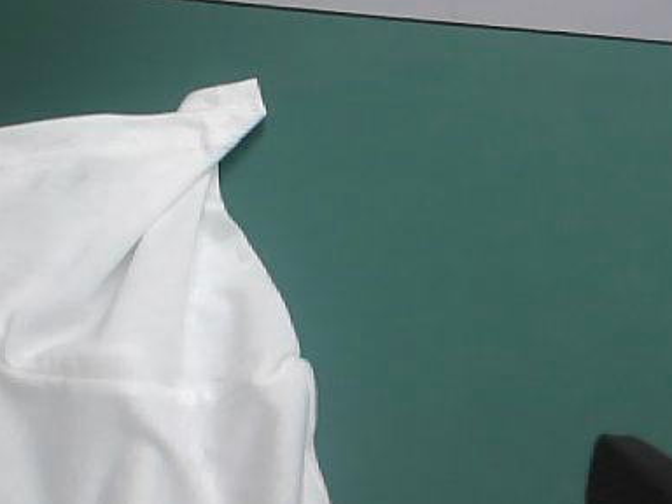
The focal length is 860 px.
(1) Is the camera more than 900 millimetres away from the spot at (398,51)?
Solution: nope
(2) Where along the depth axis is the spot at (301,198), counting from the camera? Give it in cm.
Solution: The camera is 41.3 centimetres from the spot at (301,198).
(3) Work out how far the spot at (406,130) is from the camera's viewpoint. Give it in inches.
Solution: I'd estimate 16.8 inches.
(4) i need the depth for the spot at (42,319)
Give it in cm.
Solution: 37.7 centimetres or so.
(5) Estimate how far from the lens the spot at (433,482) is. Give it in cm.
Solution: Approximately 37.3 centimetres.
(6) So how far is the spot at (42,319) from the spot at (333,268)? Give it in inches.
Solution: I get 5.2 inches.
